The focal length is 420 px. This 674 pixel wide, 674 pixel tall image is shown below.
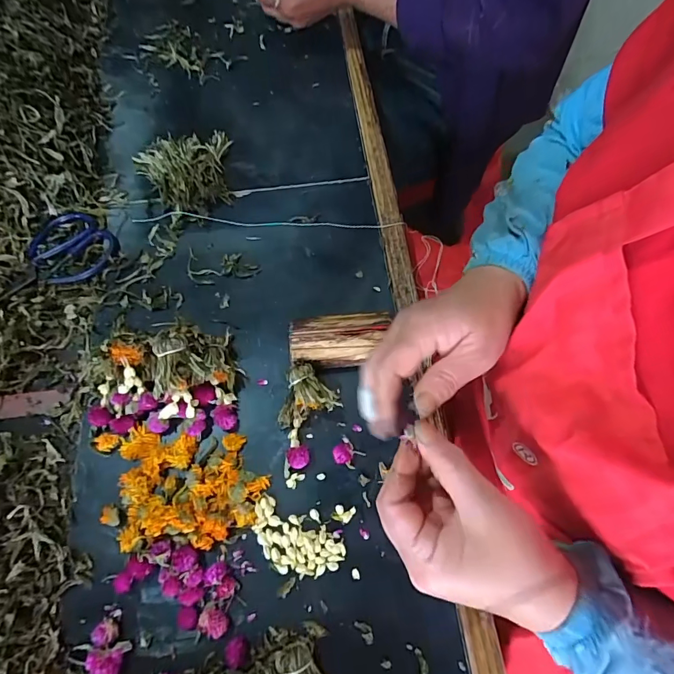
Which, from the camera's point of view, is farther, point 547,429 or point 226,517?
point 226,517

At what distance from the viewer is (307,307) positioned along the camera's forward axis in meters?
0.435

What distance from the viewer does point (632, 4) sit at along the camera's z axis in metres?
0.954

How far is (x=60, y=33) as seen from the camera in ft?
1.838

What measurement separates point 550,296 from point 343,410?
20.7cm

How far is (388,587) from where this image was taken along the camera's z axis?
1.098 feet

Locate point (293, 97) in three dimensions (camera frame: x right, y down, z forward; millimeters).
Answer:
(-60, -330, 575)

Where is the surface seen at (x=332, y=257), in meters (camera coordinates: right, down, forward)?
(-0.005, -0.088, 0.462)

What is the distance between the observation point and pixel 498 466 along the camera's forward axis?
35.6 centimetres

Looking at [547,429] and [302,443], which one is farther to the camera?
[302,443]

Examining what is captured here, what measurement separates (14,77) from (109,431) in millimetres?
406

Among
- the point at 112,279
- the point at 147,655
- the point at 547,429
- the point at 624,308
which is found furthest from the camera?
the point at 112,279

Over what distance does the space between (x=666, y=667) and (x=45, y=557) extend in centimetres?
42.5

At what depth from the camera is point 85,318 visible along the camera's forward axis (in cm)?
43.4

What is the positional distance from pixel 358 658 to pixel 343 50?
70.9 centimetres

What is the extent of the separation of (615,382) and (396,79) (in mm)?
582

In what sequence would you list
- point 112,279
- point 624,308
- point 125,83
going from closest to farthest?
1. point 624,308
2. point 112,279
3. point 125,83

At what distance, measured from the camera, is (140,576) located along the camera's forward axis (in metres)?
0.332

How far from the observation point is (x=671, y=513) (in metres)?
0.196

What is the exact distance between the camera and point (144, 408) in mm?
373

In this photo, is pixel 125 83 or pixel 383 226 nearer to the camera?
pixel 383 226

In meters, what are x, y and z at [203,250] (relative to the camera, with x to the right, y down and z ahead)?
(-0.148, -0.096, 0.460)

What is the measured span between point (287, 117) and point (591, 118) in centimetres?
37.4
